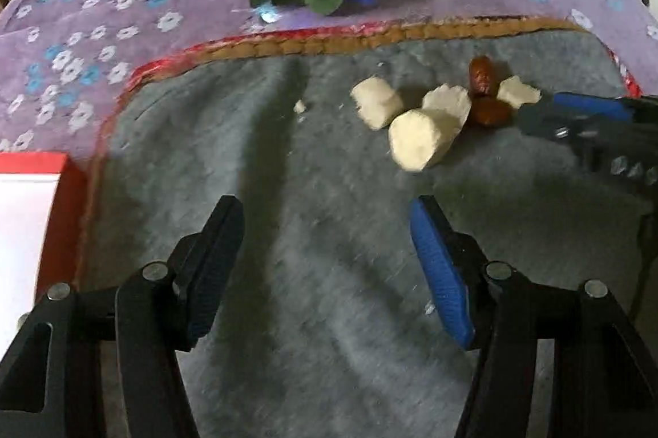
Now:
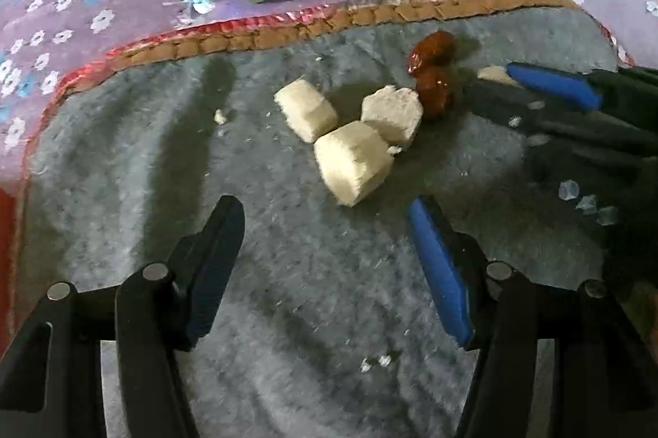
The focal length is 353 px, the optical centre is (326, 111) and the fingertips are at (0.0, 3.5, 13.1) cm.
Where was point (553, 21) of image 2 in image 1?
[566, 42]
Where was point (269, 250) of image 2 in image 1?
[349, 212]
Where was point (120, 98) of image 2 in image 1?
[205, 86]
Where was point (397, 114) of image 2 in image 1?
[453, 106]
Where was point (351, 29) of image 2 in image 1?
[405, 42]
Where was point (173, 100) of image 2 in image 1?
[257, 90]
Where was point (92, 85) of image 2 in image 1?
[171, 75]
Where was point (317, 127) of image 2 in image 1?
[388, 115]
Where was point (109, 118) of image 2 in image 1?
[194, 103]
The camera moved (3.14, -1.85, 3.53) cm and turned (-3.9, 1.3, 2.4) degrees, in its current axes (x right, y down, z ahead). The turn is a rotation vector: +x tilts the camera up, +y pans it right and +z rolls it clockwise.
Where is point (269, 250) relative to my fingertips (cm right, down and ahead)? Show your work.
Same point in image 1: (349, 212)
Lens distortion: small
With the camera's turn undone = (349, 212) rotated by (3.9, -1.3, -2.4) degrees = (344, 185)
Disparity in x = 344 - 269 = 75 px
Pixels from centre = 344 - 326 = 18 px
Depth = (focal length * move right - pixels from centre * move ahead) / disparity = (353 * 3.14 - 18 * 3.53) / 75 = (1108.42 - 63.54) / 75 = 1044.88 / 75 = 13.9 cm
Right of the camera ≈ -2.4 cm
Down from the camera ≈ 5.9 cm
From the fingertips = (right, down, depth) - fingertips = (-2.4, 5.9, 13.9) - (0.0, 3.5, 13.1) = (-2.4, 2.4, 0.8) cm
Would the fingertips close on that exact spot? no
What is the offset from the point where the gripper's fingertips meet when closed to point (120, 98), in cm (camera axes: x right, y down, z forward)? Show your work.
Same point in image 1: (205, 86)
Lens distortion: too large to triangulate
Depth by eye ≈ 16.6 cm
Right of the camera ≈ -11.0 cm
Down from the camera ≈ -0.7 cm
From the fingertips = (right, down, depth) - fingertips = (-11.0, -0.7, 16.6) - (0.0, 3.5, 13.1) = (-11.0, -4.2, 3.5) cm
Would the fingertips close on that exact spot? no
